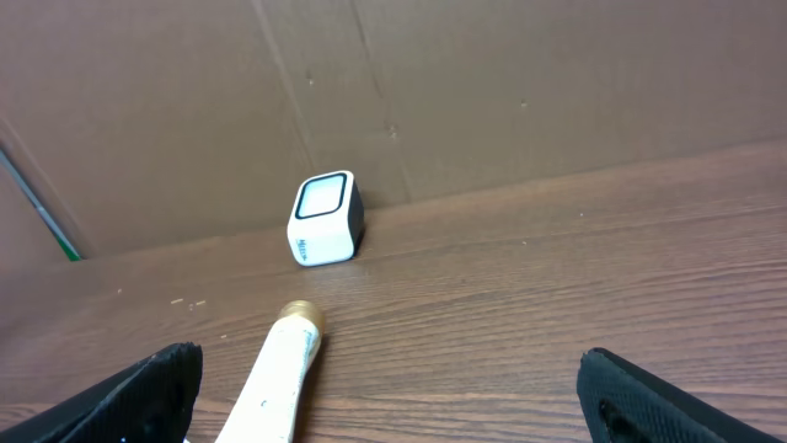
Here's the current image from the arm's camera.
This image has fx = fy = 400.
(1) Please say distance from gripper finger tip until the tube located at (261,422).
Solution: 242 mm
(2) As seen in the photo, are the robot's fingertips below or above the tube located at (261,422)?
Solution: above
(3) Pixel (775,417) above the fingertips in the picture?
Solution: no
